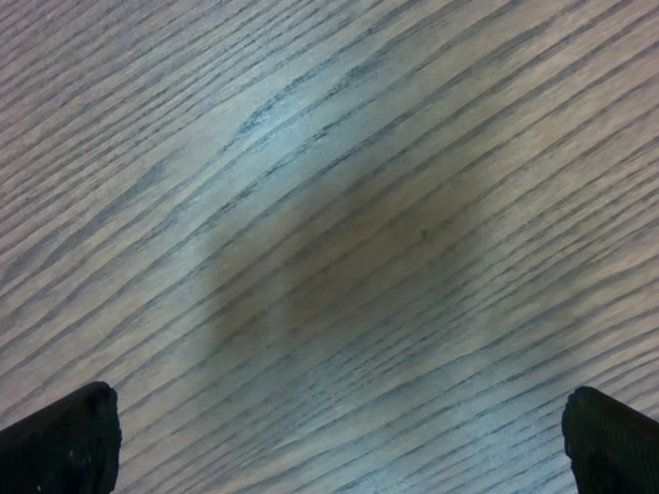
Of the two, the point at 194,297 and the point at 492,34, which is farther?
the point at 194,297

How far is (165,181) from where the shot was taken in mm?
167

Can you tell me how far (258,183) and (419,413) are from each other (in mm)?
111

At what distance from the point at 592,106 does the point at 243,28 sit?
128 millimetres

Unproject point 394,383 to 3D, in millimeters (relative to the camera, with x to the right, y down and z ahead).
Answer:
(26, 54, 177)

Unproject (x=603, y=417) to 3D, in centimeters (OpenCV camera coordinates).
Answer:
(5.1, 3.2, 7.9)

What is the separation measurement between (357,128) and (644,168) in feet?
0.354

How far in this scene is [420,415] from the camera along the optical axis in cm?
17.8

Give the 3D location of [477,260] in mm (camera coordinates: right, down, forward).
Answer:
(56, 5, 167)

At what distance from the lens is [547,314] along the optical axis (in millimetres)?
169

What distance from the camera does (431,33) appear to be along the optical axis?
154 millimetres

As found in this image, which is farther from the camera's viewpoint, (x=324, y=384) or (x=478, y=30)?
(x=324, y=384)

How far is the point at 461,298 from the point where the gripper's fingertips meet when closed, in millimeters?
89

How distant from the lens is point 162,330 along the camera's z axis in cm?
17.6

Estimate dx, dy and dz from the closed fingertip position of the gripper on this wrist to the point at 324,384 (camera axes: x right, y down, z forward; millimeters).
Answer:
(-6, 20, 83)

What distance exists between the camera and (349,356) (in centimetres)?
17.5

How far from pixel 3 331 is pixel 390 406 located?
0.155 metres

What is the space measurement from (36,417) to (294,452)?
0.125m

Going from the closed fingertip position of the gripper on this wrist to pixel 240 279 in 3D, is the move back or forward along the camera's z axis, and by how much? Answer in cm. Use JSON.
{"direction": "forward", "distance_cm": 7.7}

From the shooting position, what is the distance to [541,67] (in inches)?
6.08

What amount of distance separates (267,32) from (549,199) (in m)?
0.119

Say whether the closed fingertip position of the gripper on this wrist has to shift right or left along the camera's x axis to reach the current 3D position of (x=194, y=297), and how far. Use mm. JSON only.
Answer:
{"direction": "left", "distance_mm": 56}

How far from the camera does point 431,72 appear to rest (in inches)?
6.15

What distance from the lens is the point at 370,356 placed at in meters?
0.175
